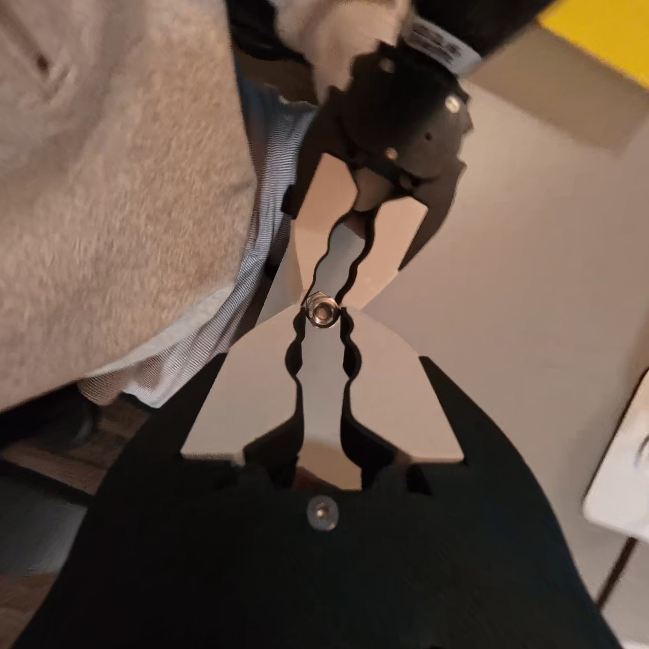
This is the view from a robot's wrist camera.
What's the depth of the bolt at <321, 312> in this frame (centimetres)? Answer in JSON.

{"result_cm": 14.6}

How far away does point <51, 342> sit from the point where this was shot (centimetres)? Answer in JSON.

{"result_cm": 16.4}

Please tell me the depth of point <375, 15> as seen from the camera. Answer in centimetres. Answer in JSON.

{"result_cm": 18.3}

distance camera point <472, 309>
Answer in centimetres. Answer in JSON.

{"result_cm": 31.7}

